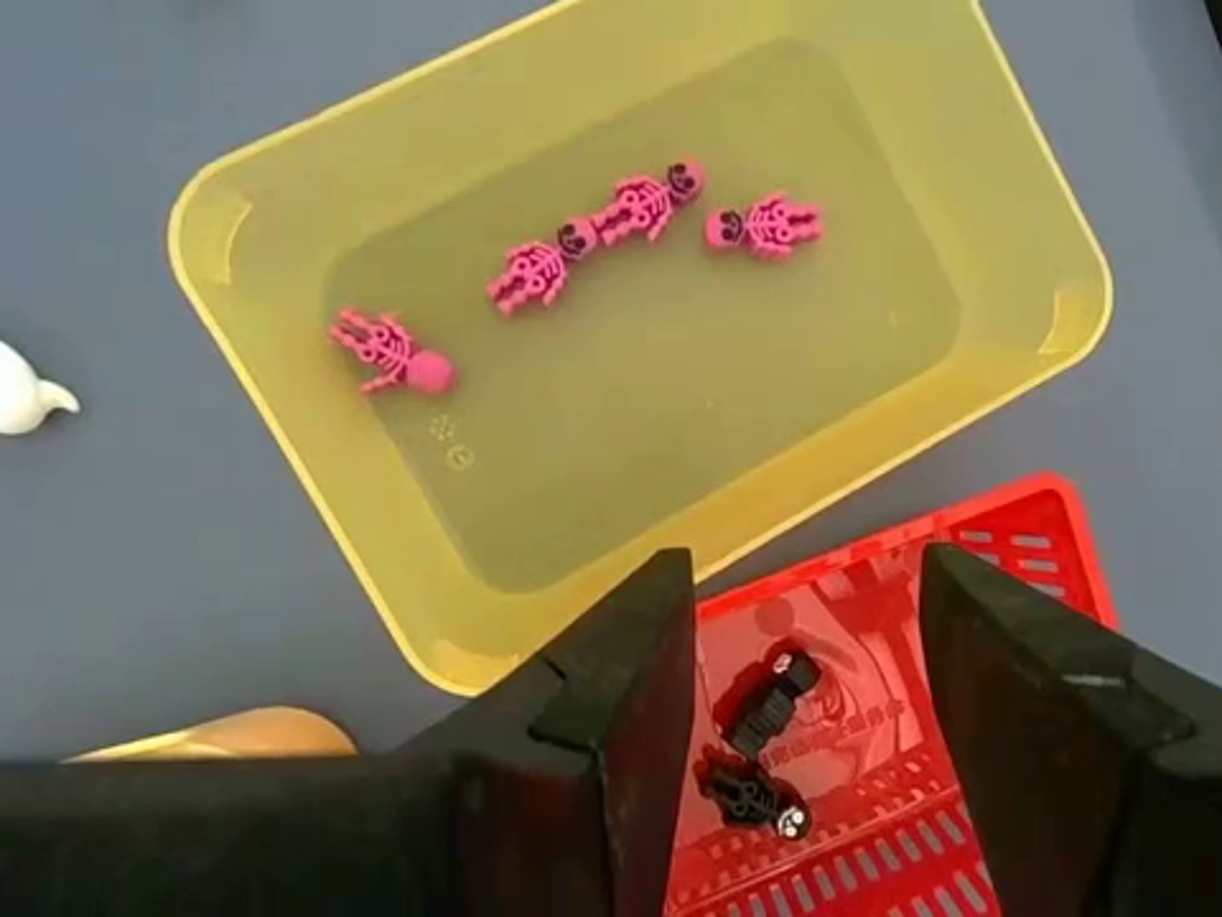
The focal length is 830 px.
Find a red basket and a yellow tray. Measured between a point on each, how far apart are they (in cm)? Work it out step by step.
Red basket: pixel (869, 701), depth ≈ 25.9 cm
Yellow tray: pixel (1009, 189), depth ≈ 21.3 cm
Gap in the image plane ≈ 14.8 cm
Depth gap = 25.9 − 21.3 = 4.6 cm
Distance = √(gap in the image plane² + depth gap²) = √(14.8² + 4.6²) = 15.5 cm
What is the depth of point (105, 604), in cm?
22.5
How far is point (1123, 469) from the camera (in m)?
0.27
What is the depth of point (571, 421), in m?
0.24
